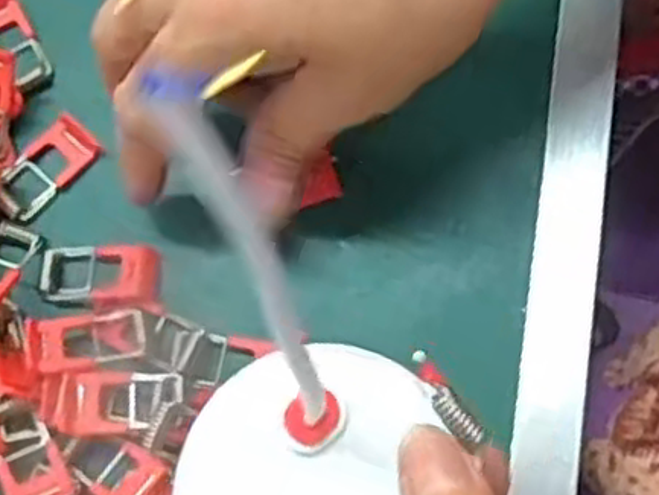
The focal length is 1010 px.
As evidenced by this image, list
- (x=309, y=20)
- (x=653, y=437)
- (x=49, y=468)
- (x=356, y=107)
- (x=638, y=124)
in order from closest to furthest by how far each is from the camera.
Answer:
1. (x=309, y=20)
2. (x=356, y=107)
3. (x=49, y=468)
4. (x=653, y=437)
5. (x=638, y=124)

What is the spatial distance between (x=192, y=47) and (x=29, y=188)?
106 mm

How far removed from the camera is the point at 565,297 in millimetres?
338

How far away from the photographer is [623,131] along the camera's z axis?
0.436 m

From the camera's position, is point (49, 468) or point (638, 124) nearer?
point (49, 468)

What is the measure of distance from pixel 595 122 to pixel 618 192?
0.317 feet

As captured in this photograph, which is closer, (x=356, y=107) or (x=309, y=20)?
(x=309, y=20)

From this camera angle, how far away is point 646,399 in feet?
1.117

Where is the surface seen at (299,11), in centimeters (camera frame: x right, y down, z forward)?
(-0.7, -5.6, 24.0)

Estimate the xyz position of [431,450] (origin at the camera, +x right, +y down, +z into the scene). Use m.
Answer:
(0.022, 0.044, 0.217)

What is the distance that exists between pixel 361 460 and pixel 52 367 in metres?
0.115

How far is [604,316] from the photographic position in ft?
1.320

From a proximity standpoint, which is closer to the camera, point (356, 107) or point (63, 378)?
point (356, 107)

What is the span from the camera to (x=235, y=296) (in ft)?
1.033

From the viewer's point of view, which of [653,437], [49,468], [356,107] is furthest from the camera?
[653,437]

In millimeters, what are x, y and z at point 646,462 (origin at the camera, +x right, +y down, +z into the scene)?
(104, 70, 329)

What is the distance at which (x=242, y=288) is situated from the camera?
12.43 inches

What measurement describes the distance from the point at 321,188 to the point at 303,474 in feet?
0.383

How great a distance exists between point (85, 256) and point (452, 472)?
154 millimetres

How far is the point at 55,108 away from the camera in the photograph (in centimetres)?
33.7

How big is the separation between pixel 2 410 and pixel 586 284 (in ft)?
0.619

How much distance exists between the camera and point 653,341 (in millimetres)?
358

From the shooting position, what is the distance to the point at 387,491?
223mm
